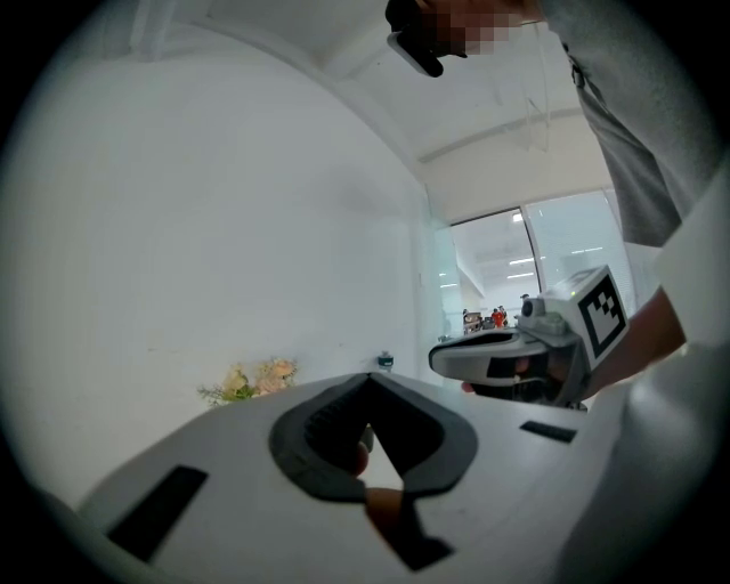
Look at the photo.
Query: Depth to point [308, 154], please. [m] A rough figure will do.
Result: I'd estimate 0.6 m.
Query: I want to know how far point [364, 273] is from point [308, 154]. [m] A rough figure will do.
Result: About 0.6 m.
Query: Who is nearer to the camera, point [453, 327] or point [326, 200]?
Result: Point [326, 200] is closest.
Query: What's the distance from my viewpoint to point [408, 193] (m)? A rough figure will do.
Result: 1.2 m, roughly.
